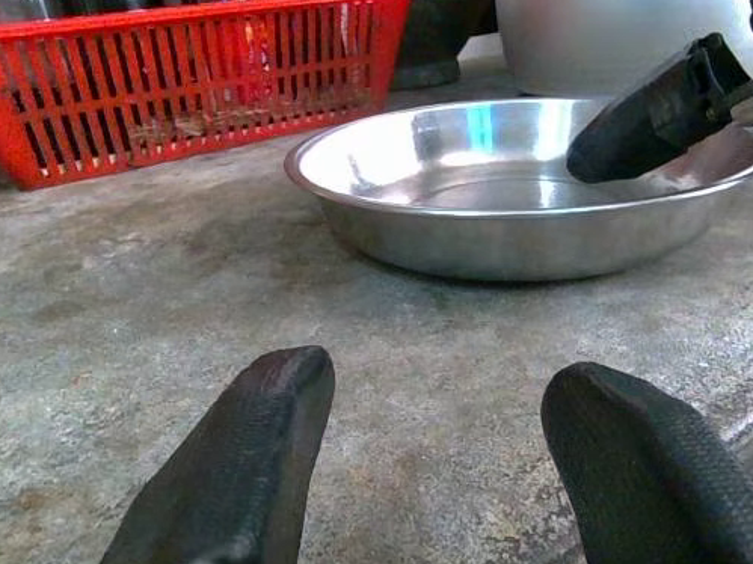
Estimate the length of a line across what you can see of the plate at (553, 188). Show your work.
True span ≈ 12.4 cm
Edge pixels: (317, 196), (742, 183)
Apparent span = √((742 - 317)² + (196 - 183)²) = 425 px
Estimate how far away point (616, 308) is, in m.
0.174
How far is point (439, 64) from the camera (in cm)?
55.8
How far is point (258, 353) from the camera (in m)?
0.171
